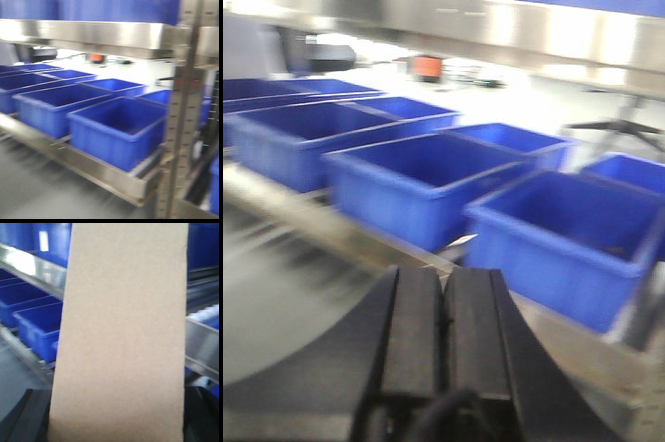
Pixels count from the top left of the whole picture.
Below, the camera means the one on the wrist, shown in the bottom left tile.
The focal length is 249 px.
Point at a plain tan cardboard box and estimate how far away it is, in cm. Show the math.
Location: (121, 339)
Opposite edges: (59, 342), (184, 345)
Size in the image = √((184 − 59)² + (345 − 342)²) = 125 px
True size ≈ 4.6 cm
Distance from the camera = focal length × true size ÷ size in the image = 249 × 4.6 ÷ 125 = 9.2 cm
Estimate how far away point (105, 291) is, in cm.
9.4
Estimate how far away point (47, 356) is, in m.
1.220
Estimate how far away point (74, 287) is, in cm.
9.6
